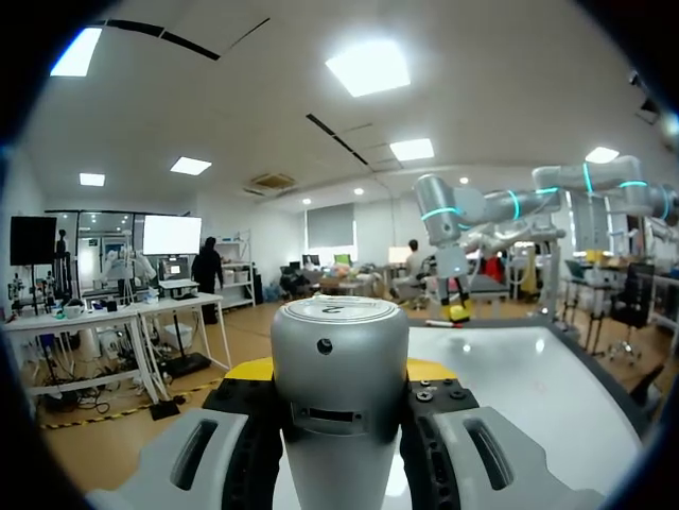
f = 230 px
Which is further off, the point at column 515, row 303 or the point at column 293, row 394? The point at column 515, row 303
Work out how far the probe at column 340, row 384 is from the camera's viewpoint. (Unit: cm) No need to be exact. About 7cm
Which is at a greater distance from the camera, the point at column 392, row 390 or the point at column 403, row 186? The point at column 403, row 186
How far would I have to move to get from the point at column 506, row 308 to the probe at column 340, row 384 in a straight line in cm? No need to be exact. About 419cm
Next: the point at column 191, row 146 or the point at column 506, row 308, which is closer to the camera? The point at column 191, row 146
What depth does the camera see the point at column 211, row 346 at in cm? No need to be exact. About 228cm
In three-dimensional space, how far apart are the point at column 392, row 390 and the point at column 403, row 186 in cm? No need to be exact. About 492cm
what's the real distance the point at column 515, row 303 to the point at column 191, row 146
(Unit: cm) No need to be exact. About 591cm
